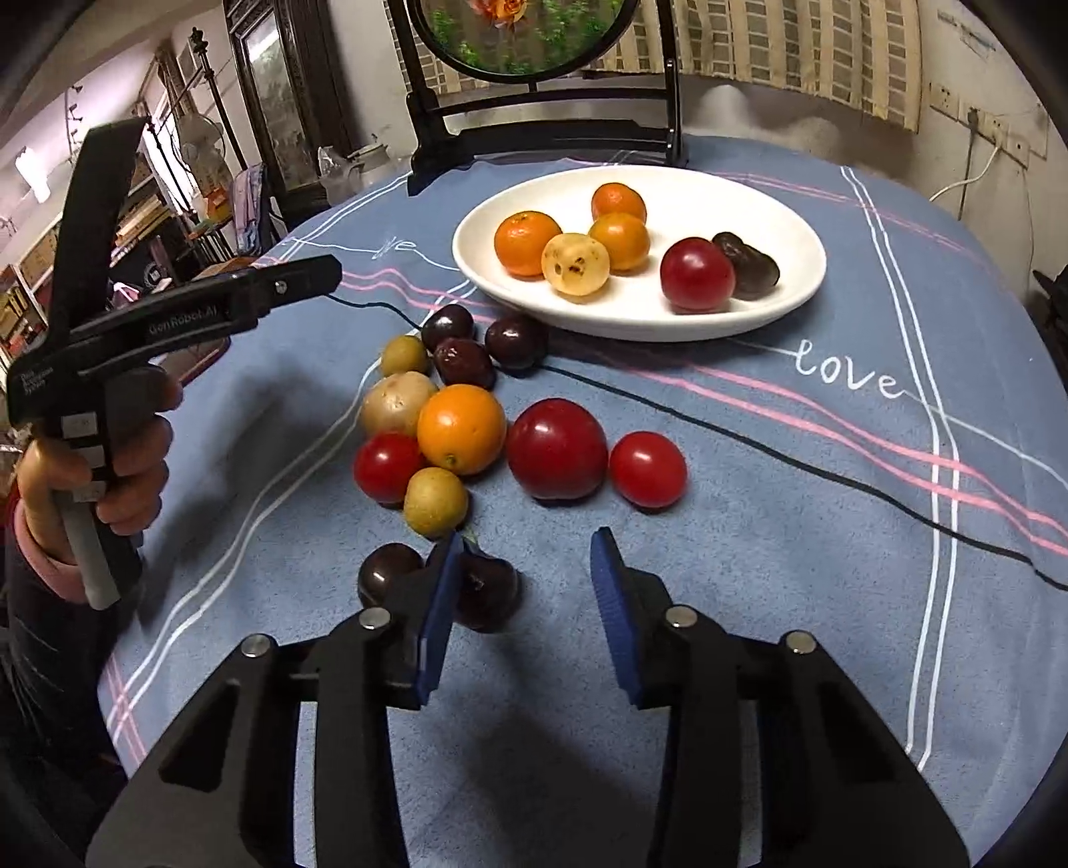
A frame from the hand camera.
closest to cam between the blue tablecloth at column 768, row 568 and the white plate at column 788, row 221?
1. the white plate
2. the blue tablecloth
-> 2. the blue tablecloth
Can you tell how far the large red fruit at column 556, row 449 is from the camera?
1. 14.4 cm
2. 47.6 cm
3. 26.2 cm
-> 1. 14.4 cm
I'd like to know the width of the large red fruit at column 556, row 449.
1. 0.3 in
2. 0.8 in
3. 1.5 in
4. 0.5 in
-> 3. 1.5 in
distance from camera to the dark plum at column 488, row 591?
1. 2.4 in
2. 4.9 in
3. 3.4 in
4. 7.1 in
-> 2. 4.9 in
